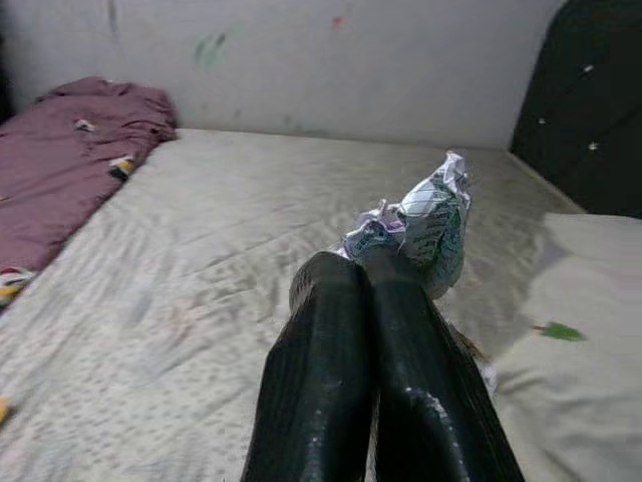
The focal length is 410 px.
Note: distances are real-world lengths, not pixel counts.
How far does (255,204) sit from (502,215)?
2.112 feet

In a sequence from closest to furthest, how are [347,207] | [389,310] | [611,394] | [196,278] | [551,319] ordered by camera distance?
[389,310], [611,394], [551,319], [196,278], [347,207]

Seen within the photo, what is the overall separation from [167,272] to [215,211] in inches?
9.65

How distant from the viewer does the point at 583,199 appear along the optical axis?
1141mm

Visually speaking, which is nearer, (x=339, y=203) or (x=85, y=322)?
(x=85, y=322)

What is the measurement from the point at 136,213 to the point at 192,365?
0.48m

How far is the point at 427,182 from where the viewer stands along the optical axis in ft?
0.33

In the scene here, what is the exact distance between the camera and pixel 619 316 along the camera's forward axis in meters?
0.52

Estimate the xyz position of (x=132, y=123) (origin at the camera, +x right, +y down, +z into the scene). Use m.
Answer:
(-0.589, -0.366, 1.277)

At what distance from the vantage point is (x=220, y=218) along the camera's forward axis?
94.8 cm

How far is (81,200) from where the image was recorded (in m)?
0.94

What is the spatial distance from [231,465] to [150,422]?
121mm

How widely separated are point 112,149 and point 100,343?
72.6 cm

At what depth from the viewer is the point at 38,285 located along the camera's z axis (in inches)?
28.15

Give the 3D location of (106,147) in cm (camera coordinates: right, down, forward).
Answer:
(-60.9, -26.4, 116.0)

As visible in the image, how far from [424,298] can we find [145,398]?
22.33 inches

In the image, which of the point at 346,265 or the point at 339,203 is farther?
the point at 339,203

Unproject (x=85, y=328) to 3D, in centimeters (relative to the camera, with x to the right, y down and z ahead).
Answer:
(-36.7, 14.0, 63.7)

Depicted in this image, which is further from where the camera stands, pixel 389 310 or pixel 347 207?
pixel 347 207

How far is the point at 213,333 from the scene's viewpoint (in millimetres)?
647

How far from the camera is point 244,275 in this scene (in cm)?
77.7

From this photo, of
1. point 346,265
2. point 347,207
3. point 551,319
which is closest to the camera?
point 346,265

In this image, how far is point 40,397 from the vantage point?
0.53 m
